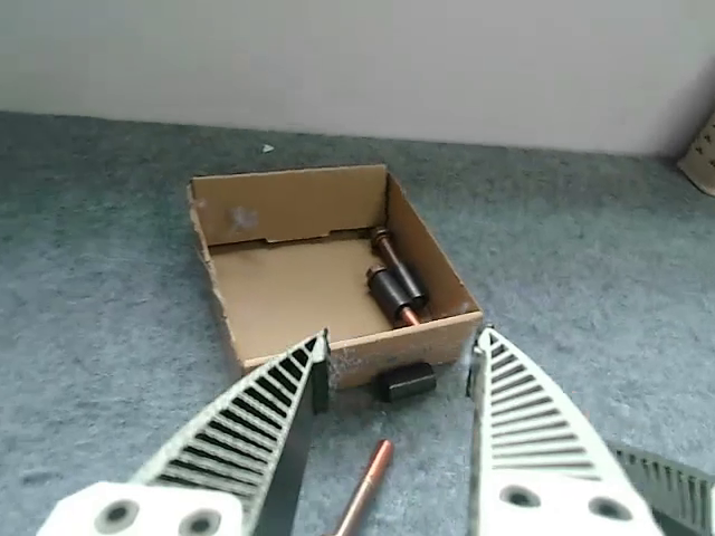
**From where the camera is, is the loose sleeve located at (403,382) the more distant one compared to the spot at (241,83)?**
no

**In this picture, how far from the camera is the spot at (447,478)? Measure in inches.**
11.4

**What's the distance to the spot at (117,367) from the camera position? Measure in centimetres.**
29.6

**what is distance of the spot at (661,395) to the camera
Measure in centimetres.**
36.1

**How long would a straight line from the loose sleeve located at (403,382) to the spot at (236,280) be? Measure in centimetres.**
13.7

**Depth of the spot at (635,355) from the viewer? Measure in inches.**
15.0

